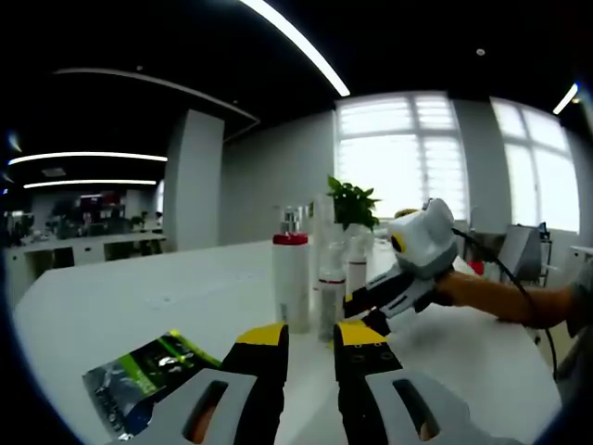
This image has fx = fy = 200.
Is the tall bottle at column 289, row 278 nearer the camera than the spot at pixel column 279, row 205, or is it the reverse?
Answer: the tall bottle at column 289, row 278
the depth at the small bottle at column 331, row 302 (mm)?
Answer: ~220 mm
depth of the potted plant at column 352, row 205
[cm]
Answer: ~92.8 cm
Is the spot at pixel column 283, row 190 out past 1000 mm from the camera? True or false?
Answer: true
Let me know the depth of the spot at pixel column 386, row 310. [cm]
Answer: ~17.9 cm
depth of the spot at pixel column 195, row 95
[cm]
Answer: ~182.6 cm
